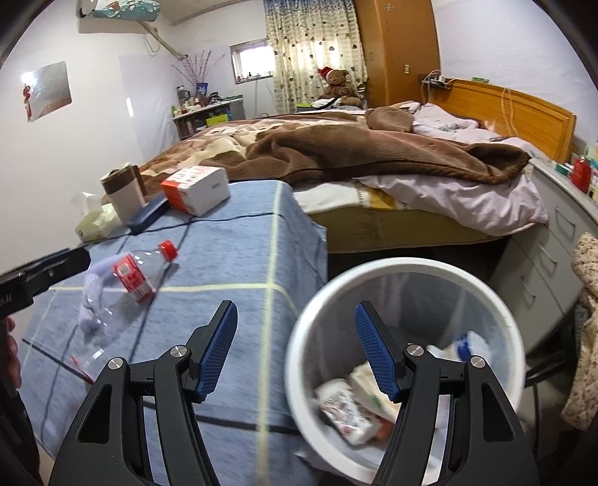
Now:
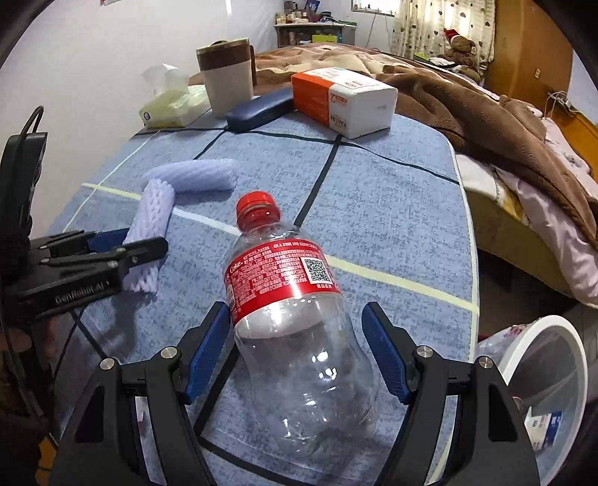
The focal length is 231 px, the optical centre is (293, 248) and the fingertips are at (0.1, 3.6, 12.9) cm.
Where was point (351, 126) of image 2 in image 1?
[196, 208]
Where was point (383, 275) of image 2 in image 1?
[201, 287]
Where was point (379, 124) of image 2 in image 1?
[219, 197]
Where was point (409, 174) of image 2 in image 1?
[230, 224]
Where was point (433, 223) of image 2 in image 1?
[241, 247]
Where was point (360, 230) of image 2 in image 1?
[191, 268]
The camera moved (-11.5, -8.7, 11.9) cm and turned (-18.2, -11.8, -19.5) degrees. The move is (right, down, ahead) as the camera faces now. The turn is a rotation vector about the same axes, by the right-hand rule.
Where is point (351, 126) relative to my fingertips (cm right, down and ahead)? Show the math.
In image 1: (196, 208)
Lens distortion: too large to triangulate
Depth: about 24.5 cm
Right of the camera: about 7.0 cm
Down from the camera: about -14.7 cm
Offset = (right, down, depth) - fingertips = (7.0, -14.7, 24.5) - (0.1, 3.6, 12.9) = (6.9, -18.3, 11.6) cm
Between the fingers? no
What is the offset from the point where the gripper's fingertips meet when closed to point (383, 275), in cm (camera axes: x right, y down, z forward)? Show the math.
In image 1: (201, 287)
Lens distortion: too large to triangulate
Depth: about 15.5 cm
Right of the camera: about 6.4 cm
Down from the camera: about 1.9 cm
Offset = (right, down, depth) - fingertips = (6.4, 1.9, 15.5) - (0.1, 3.6, 12.9) = (6.3, -1.7, 2.6) cm
Between the fingers? no
